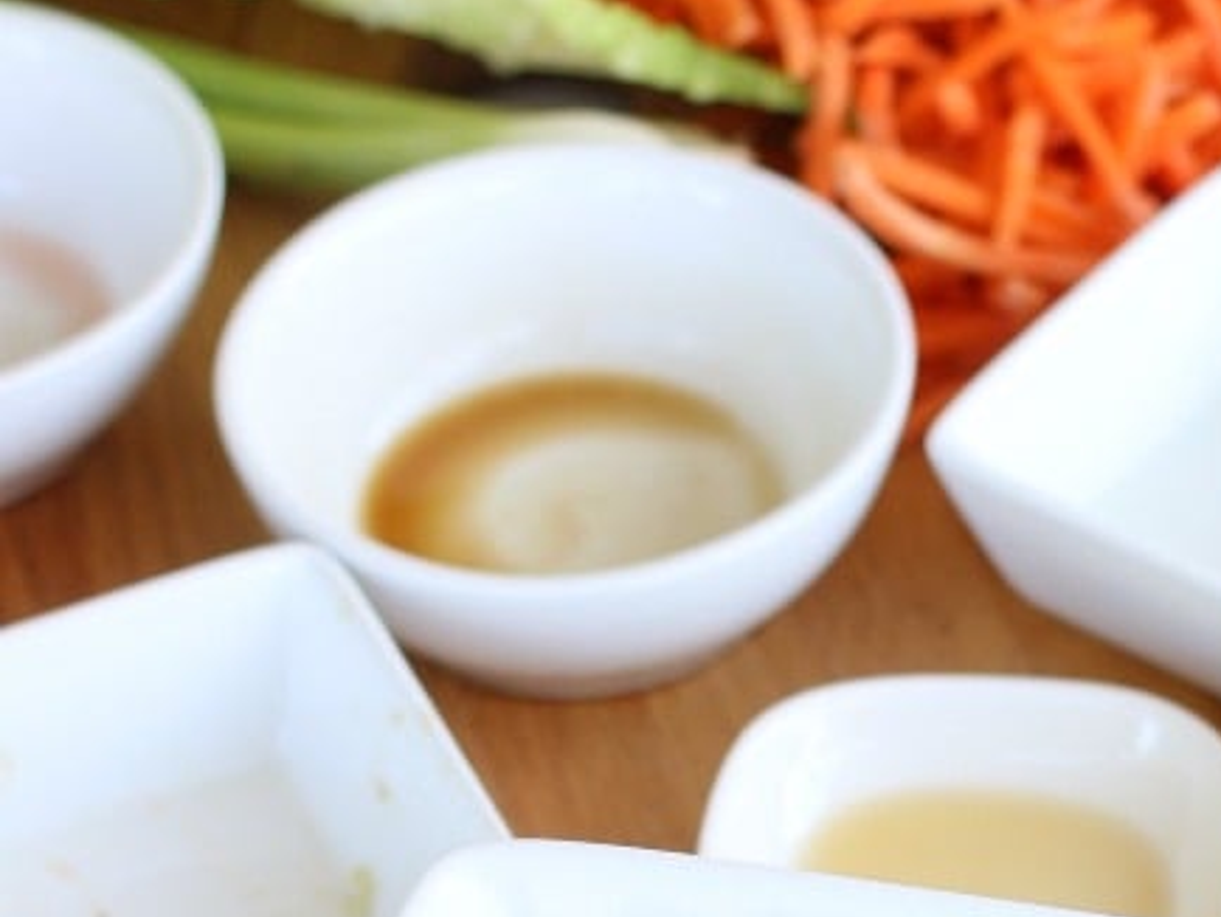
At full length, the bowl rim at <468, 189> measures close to 9.2 cm.
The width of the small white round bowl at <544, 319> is 9.4 cm.
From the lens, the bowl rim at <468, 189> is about 60.3 cm away.
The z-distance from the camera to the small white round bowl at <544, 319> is 61.1 cm.
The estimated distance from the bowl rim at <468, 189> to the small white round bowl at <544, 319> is 2.1 cm.
